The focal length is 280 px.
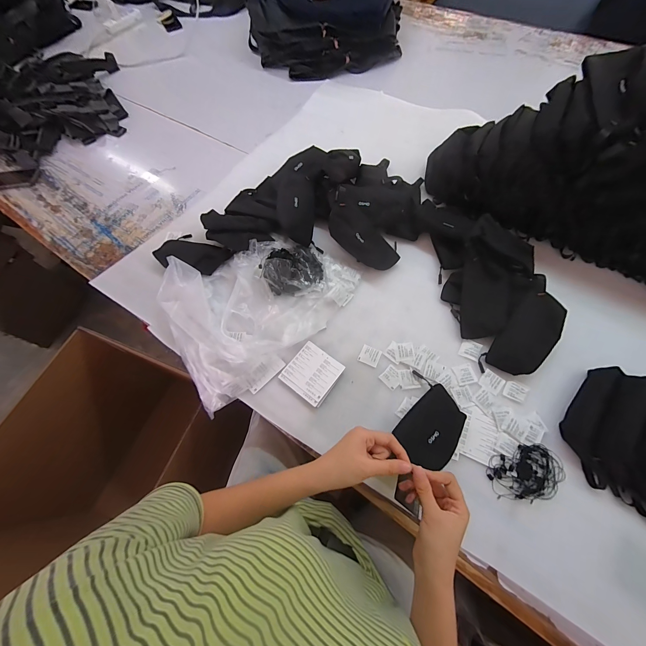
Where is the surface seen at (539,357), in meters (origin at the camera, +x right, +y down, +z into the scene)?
(0.436, 0.069, 0.570)

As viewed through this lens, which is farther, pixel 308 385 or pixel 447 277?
pixel 447 277

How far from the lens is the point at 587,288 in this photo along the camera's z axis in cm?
67.7

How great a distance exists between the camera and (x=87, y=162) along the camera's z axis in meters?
1.001

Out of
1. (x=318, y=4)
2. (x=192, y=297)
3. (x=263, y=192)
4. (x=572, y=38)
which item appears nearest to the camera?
(x=192, y=297)

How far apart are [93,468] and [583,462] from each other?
1.408m

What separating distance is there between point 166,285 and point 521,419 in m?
0.783

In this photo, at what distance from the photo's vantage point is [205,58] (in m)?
1.245

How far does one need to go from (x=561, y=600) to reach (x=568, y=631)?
36mm

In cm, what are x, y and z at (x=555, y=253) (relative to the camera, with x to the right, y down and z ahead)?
(57.0, -17.1, 69.5)

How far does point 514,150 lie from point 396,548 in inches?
32.89

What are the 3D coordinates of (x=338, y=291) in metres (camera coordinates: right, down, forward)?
(0.035, -0.073, 0.652)

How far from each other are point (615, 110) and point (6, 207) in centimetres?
157.7

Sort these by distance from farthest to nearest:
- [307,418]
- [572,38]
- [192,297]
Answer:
[572,38] → [192,297] → [307,418]

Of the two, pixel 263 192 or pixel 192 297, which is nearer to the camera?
pixel 192 297

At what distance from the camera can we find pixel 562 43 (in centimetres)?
111.5

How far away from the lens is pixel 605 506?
0.474m

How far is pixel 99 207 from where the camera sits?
87.3 centimetres

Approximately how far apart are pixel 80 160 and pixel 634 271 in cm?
167.4

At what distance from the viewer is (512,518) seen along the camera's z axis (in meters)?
0.478

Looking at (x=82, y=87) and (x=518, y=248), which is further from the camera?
(x=82, y=87)

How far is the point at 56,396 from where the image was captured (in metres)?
0.855

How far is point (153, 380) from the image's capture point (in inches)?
45.40
